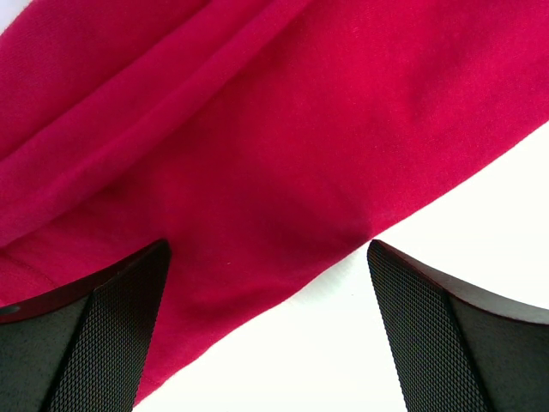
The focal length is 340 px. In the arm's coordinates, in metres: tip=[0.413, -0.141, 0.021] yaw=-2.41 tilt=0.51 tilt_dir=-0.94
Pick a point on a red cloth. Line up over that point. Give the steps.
Red cloth: at (257, 146)
Going straight down, the gripper lands at: (267, 248)
Offset right in the picture ≈ -0.004 m
Offset up in the picture ≈ 0.045 m
Picture right, in the arm's axes = (cos(yaw), sin(yaw)) = (cos(-2.41), sin(-2.41)) = (-0.744, -0.668)
Picture up, in the arm's axes = (-sin(yaw), cos(yaw)) = (0.668, -0.744)
Move = offset right · picture right + offset up · picture up = -0.004 · (-0.744, -0.668) + 0.045 · (0.668, -0.744) = (0.033, -0.031) m
Target = tip + move = (0.413, -0.141) + (0.033, -0.031) = (0.446, -0.172) m
Distance to move = √(0.033² + (-0.031)²) = 0.045 m
Lined up already (within 0.02 m)? 0.045 ≥ 0.02, so no
